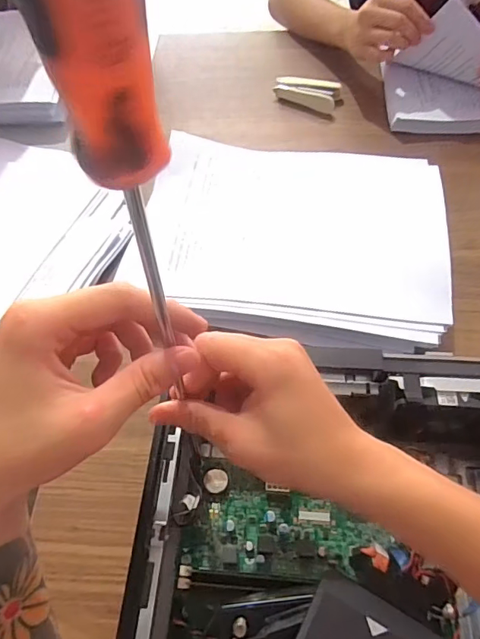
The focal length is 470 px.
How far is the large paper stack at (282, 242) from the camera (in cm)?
50.2
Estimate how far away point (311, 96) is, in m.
0.65
